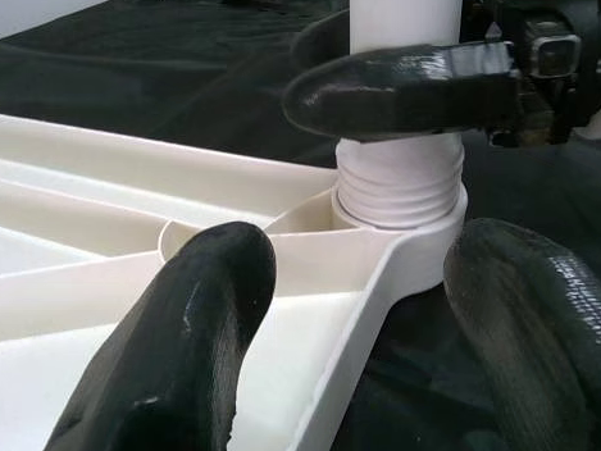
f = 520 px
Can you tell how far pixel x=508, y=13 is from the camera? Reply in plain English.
Depth: 15.8 cm.
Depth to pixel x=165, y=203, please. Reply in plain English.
Roughly 24.9 cm from the viewpoint.
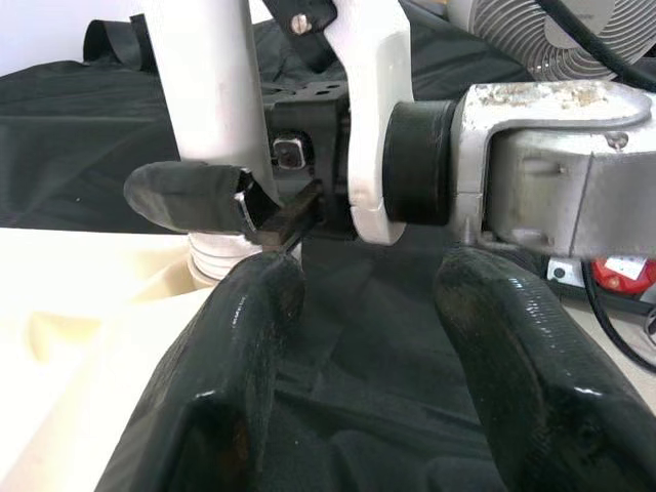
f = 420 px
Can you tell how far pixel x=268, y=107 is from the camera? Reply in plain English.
Depth: 16.2 cm.
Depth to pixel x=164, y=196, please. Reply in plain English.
Roughly 15.2 cm from the viewpoint.
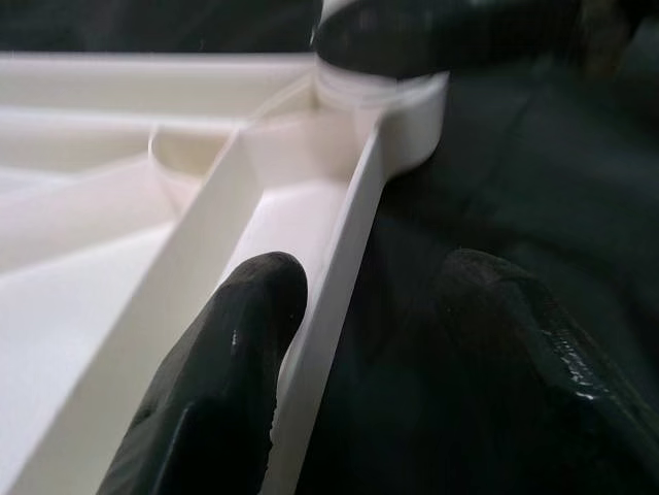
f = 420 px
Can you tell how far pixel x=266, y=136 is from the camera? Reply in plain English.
Depth: 17.3 cm.
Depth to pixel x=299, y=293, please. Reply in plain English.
Roughly 9.5 cm from the viewpoint.
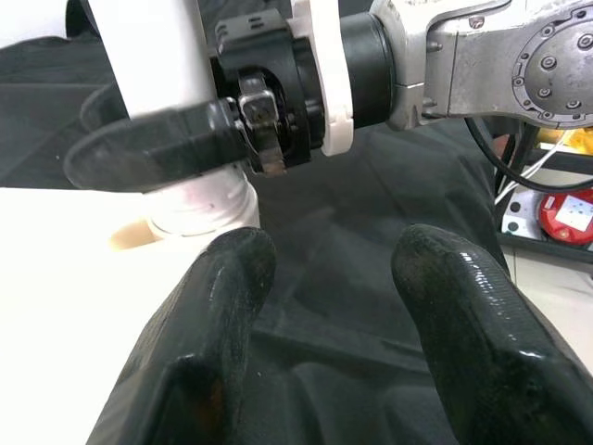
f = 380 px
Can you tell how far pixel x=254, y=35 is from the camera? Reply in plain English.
Depth: 13.3 cm.
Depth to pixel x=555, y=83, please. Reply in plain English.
Roughly 14.9 cm from the viewpoint.
